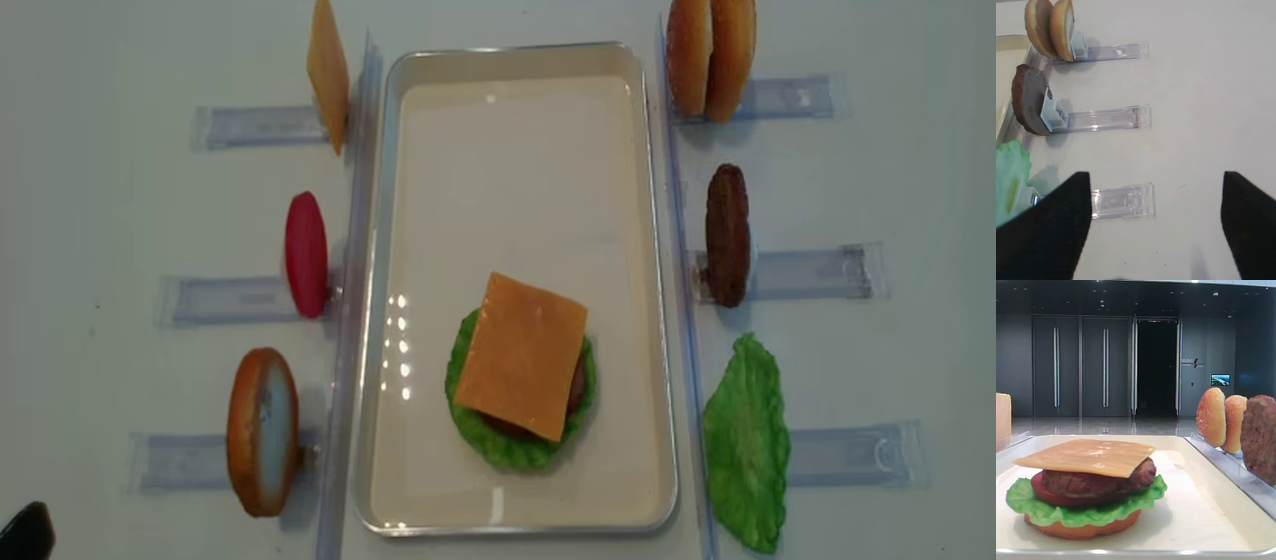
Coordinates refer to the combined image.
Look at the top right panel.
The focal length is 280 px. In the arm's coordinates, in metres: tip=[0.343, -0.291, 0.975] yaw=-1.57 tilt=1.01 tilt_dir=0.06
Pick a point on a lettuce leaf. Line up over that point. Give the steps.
Lettuce leaf: pixel (1001, 181)
Going straight down, the gripper lands at: (1172, 275)
Offset right in the image ≈ -0.159 m
Offset up in the image ≈ 0.071 m
Image right, in the arm's axes = (cos(yaw), sin(yaw)) = (cos(-1.57), sin(-1.57)) = (0.001, -1.000)
Image up, in the arm's axes = (-sin(yaw), cos(yaw)) = (1.000, 0.001)
Move = offset right * image right + offset up * image up = -0.159 * (0.001, -1.000) + 0.071 * (1.000, 0.001) = (0.071, 0.159) m
Goal = tip + move = (0.343, -0.291) + (0.071, 0.159) = (0.414, -0.132) m
Distance to move = sqrt(0.071^2 + 0.159^2) = 0.174 m
Already lined up (within 0.02 m)? 0.174 >= 0.02, so no
